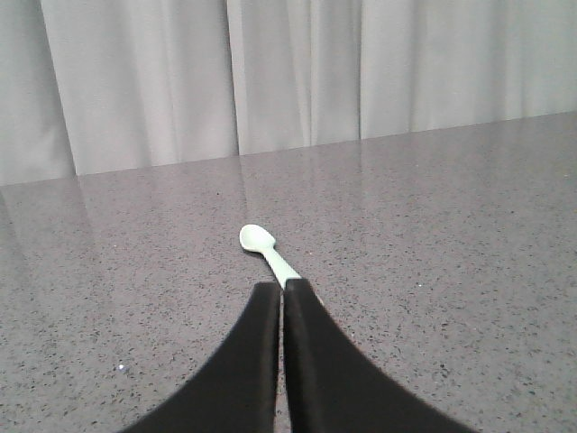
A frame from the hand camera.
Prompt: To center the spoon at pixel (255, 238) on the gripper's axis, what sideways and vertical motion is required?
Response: 0.017 meters to the left, 0.127 meters down

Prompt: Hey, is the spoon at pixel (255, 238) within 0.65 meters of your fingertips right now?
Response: yes

